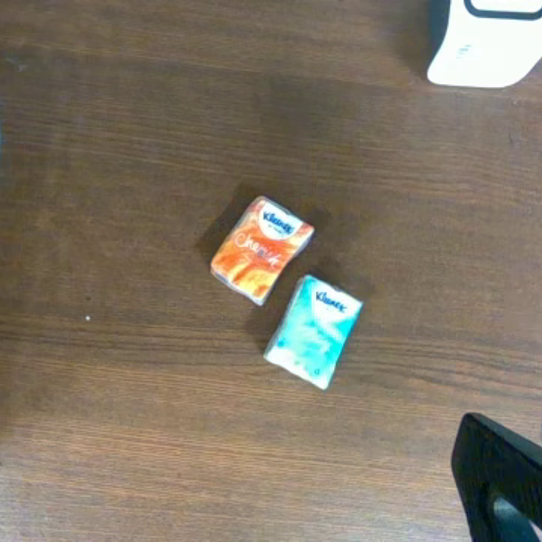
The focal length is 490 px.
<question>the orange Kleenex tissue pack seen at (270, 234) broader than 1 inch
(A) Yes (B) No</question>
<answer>A</answer>
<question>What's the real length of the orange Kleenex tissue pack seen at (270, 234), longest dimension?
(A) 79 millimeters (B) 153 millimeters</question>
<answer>A</answer>
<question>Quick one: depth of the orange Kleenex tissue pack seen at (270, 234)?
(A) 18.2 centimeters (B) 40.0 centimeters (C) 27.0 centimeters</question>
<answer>B</answer>
